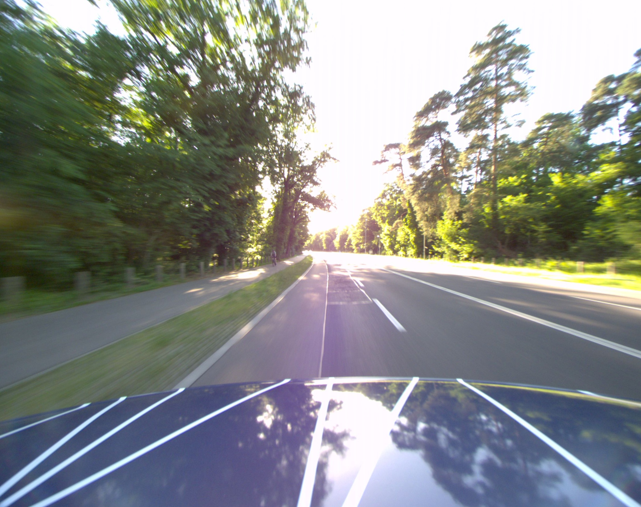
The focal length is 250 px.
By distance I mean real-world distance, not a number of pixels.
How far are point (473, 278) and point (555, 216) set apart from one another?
74.3 ft

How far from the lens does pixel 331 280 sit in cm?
1354

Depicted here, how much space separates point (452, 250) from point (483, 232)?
3.92 metres

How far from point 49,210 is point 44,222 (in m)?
0.52

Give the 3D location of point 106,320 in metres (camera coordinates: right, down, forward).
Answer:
(-5.14, 1.62, 6.28)

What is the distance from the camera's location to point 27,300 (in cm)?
695

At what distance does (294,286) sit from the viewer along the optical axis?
12.3 metres

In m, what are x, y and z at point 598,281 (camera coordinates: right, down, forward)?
(11.38, 1.15, 9.65)

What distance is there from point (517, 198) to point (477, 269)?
14534 mm

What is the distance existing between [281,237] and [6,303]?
3050 cm

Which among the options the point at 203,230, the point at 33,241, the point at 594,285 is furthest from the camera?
the point at 203,230

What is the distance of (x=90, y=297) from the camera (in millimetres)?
8327

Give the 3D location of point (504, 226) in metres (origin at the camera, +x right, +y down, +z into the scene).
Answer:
(22.97, -3.36, 29.96)

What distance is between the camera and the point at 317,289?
10870mm

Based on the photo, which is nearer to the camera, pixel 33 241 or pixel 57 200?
pixel 33 241

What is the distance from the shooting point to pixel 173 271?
14.6m

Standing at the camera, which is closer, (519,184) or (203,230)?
(203,230)

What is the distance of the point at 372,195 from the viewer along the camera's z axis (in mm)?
67866

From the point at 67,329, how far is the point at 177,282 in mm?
6680

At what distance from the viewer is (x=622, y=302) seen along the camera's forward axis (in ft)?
21.7

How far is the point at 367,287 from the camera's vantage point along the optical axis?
1063cm

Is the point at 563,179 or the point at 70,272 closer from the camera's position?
the point at 70,272

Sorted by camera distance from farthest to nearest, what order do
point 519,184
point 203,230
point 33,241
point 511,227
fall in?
1. point 519,184
2. point 511,227
3. point 203,230
4. point 33,241
